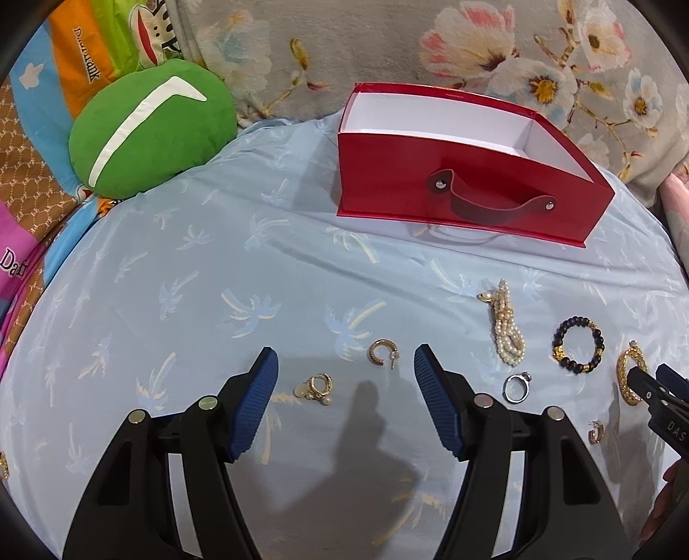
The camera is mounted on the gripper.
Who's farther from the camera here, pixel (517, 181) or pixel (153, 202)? Pixel (153, 202).
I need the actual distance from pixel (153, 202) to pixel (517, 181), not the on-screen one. 48.3 centimetres.
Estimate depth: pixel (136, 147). 31.3 centimetres.
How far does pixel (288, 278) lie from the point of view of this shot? 21.3 centimetres.
